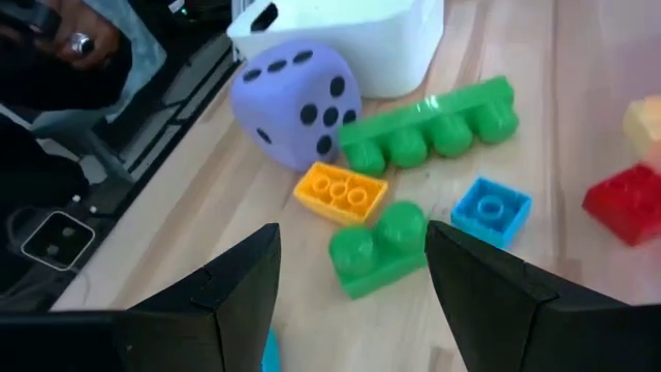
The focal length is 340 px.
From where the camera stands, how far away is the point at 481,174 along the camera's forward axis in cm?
23.1

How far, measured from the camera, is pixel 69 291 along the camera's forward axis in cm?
29.9

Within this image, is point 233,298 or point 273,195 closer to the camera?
point 233,298

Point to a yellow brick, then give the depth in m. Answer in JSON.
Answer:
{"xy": [341, 193], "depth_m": 0.243}

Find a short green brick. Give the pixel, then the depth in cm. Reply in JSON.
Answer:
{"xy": [377, 248], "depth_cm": 19.1}

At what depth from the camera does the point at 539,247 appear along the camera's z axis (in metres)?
0.189

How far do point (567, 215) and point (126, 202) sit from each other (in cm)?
39.0

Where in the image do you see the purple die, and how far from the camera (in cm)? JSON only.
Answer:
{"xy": [294, 103], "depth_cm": 23.6}

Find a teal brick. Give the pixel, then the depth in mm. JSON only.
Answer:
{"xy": [491, 210], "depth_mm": 192}

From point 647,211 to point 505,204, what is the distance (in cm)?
6.2

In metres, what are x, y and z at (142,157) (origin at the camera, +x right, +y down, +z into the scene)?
(-1.155, -0.160, 2.072)

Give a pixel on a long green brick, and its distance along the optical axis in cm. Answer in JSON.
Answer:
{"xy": [429, 130], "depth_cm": 24.2}

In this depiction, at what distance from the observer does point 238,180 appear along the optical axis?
31.5 cm

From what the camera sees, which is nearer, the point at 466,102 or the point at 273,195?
the point at 466,102

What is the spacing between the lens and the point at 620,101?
0.228 metres

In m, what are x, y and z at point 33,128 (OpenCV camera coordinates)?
(-0.665, -0.123, 0.751)

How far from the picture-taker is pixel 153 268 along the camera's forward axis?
0.282 m

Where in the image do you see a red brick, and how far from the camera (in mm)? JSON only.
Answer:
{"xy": [625, 202], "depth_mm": 169}

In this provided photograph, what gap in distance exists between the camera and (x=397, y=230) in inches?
7.27

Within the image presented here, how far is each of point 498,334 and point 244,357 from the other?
0.055 metres

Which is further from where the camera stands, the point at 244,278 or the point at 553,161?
the point at 553,161

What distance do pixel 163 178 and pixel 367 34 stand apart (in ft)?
0.835

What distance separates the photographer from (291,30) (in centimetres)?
28.3
